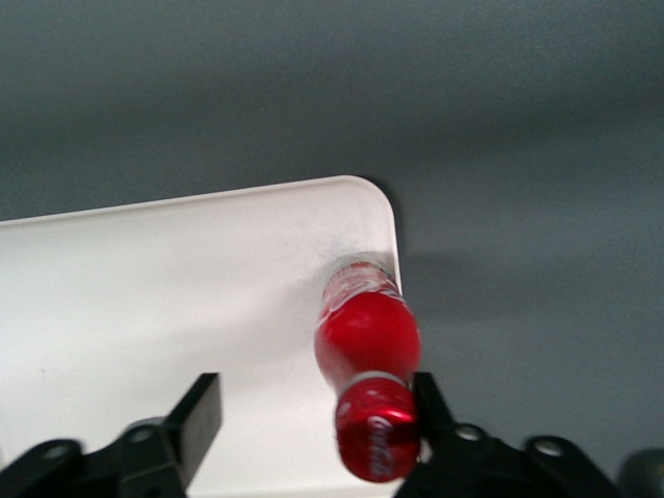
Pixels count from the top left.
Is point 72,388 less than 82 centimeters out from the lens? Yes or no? Yes
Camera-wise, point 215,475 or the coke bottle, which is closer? The coke bottle
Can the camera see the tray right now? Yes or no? Yes
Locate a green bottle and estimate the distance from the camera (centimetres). I can't answer that: there isn't a green bottle in the photo.
